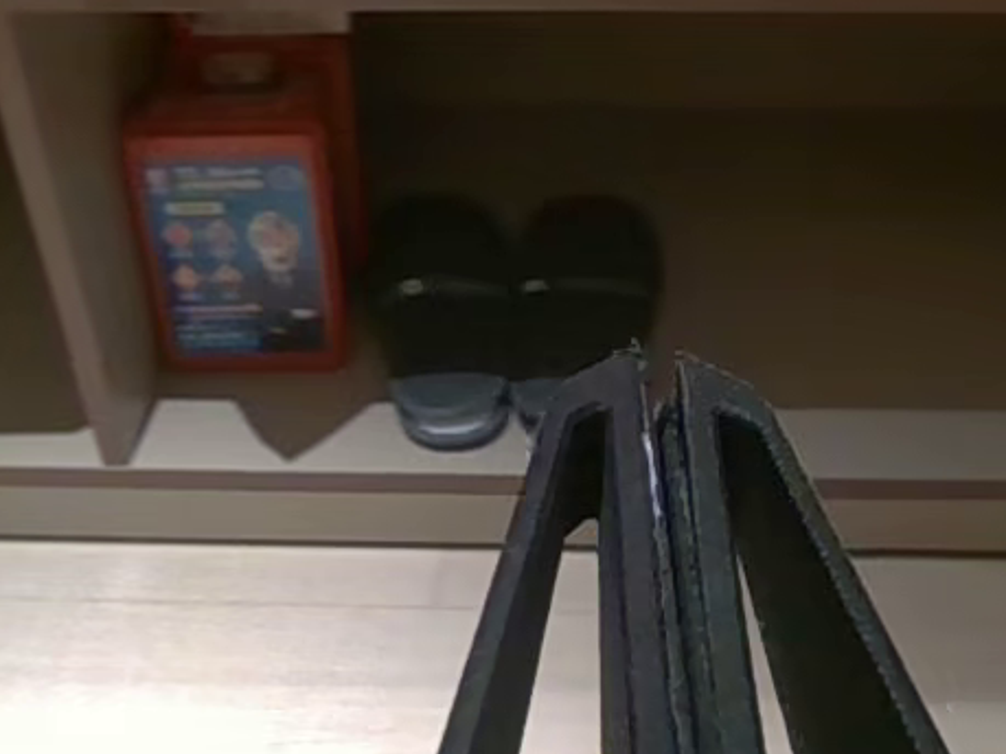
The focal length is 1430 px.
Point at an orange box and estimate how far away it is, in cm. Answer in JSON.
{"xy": [229, 150], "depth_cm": 94.1}
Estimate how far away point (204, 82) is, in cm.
99.2
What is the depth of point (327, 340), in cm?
103.8
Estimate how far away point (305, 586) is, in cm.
100.6
